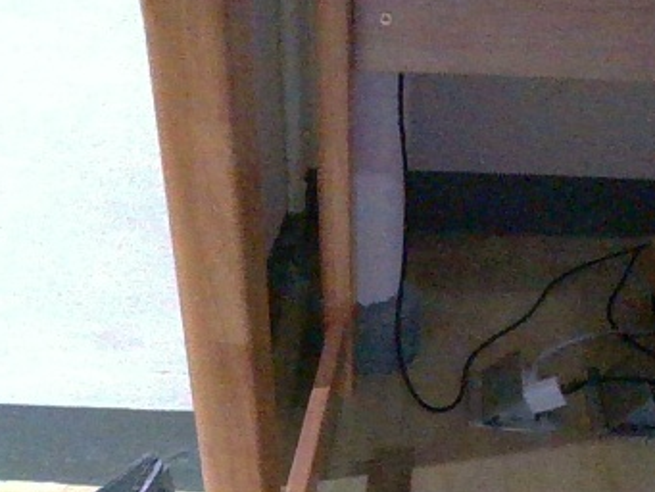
Q: Find the distance between point (592, 325) and the camera.
A) 112.0 cm
B) 46.6 cm
C) 72.3 cm
A: A
Q: Is point (642, 343) or point (264, 387) the nearer one?
A) point (642, 343)
B) point (264, 387)
A: B
Q: Estimate the camera's range to point (267, 483).
A) 45.4 cm
B) 27.3 cm
A: A
Q: Which is further off, point (254, 483) or point (634, 423)?
A) point (254, 483)
B) point (634, 423)
A: B
Q: Judging from the image, how far is point (375, 431) from point (592, 325)?
A) 25.3 cm
B) 40.6 cm
A: B
Q: depth from camera for point (375, 431)
A) 147.6 cm
B) 92.7 cm
C) 235.0 cm
D) 374.0 cm
A: B
